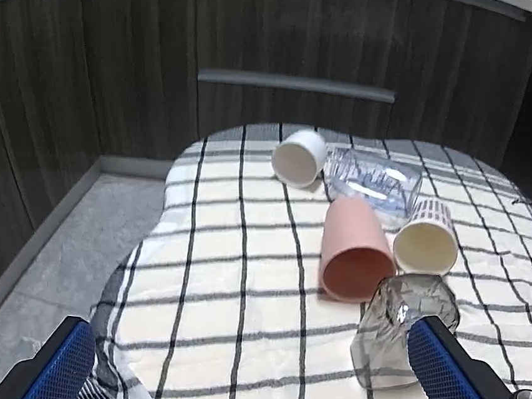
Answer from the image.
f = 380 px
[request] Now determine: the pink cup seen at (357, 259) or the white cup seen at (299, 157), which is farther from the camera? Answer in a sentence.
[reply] Of the pink cup seen at (357, 259) and the white cup seen at (299, 157), the one with the larger depth is the white cup.
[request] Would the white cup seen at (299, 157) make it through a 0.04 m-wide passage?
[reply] no
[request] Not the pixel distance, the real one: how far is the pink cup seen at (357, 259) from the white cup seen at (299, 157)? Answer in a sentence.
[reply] The vector from the pink cup seen at (357, 259) to the white cup seen at (299, 157) has a length of 0.187 m.
